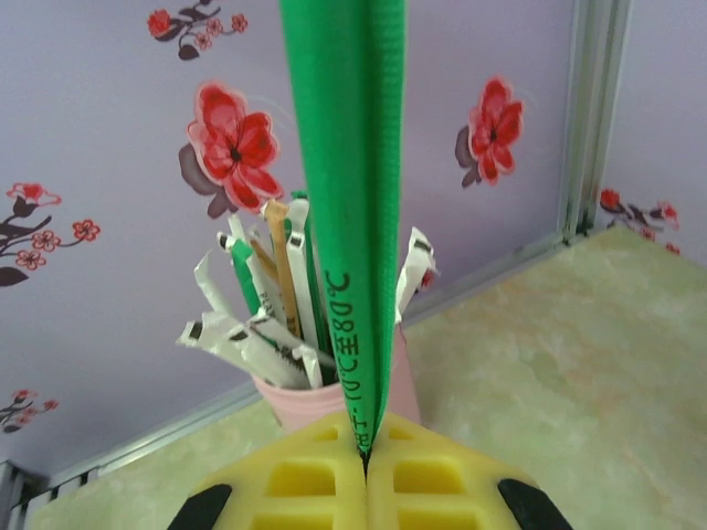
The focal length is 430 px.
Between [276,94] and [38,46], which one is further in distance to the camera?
[276,94]

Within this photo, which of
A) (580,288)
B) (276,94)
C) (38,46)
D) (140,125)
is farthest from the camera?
(580,288)

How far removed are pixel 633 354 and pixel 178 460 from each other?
1.438 ft

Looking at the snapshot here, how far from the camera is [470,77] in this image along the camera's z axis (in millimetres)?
423

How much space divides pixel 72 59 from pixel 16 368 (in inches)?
11.50

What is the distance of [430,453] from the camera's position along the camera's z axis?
71 mm

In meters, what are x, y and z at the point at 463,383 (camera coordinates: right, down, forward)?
(0.101, 0.112, 0.407)

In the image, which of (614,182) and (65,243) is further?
(614,182)

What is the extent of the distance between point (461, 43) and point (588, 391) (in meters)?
0.336

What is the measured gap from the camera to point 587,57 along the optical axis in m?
0.439

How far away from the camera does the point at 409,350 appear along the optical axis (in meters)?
0.451

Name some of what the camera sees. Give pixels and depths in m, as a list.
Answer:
- green straw (348, 199): 0.044 m

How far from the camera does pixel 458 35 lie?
15.57 inches

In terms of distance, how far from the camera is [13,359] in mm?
399

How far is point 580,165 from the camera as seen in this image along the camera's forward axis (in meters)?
0.512

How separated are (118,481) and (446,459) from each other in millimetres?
453

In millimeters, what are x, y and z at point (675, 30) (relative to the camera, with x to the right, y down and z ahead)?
(285, -210, 380)

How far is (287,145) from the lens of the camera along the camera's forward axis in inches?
15.39
